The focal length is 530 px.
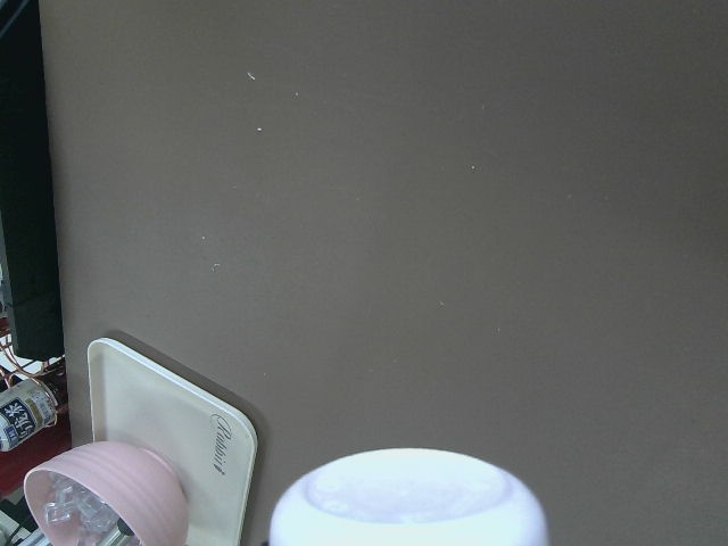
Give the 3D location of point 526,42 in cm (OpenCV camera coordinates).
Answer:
(8.8, -12.8, 28.9)

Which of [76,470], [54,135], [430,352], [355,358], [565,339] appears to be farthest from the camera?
[76,470]

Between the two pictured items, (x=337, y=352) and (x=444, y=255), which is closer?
(x=444, y=255)

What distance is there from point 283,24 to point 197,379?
0.351 metres

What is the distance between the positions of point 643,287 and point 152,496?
1.689 ft

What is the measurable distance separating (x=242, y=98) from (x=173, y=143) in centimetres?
8.2

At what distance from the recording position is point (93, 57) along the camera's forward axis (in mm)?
419

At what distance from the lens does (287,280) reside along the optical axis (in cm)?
43.2

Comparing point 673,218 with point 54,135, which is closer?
point 673,218

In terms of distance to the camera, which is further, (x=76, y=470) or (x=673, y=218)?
(x=76, y=470)

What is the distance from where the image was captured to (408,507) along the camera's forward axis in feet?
0.343

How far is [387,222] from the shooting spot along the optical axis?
0.371 meters

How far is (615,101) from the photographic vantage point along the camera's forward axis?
0.927 feet

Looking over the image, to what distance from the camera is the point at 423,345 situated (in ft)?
1.316

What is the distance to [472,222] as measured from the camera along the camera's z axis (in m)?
0.344

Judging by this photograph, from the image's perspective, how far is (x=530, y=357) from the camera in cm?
36.8

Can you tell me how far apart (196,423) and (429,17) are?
454 mm

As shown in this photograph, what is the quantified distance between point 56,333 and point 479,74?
54.9 cm

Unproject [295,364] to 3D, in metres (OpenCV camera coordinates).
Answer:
(-0.061, 0.078, 0.468)

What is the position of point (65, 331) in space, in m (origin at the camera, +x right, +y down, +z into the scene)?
(-0.342, 0.063, 0.605)

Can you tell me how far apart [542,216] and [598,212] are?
0.032 metres

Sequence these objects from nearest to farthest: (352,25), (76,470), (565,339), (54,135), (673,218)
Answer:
(673,218) → (352,25) → (565,339) → (54,135) → (76,470)

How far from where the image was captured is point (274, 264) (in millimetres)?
430
